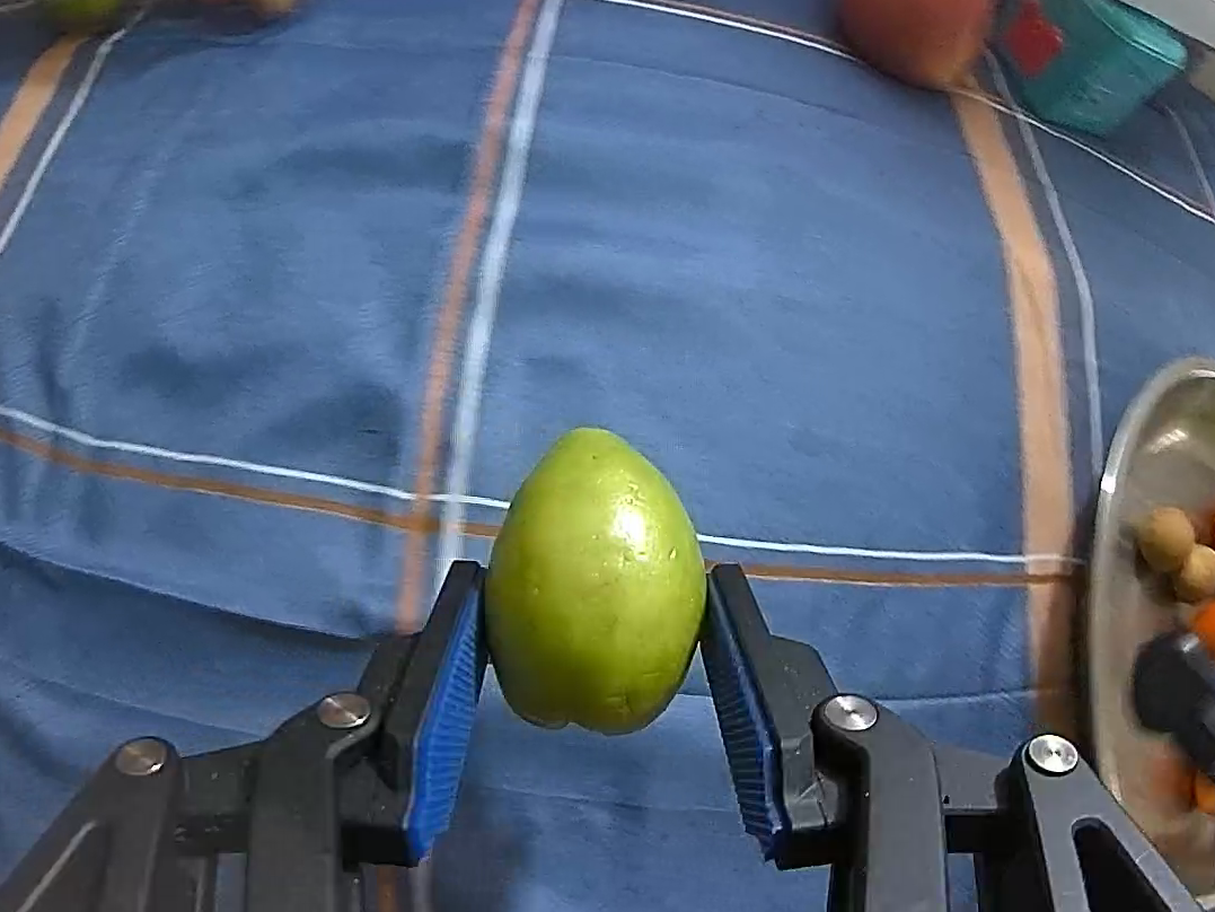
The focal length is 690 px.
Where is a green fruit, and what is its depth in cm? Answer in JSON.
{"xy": [597, 578], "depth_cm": 10.0}
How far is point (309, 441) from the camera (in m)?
0.184
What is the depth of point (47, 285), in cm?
18.8
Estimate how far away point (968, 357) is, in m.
0.221
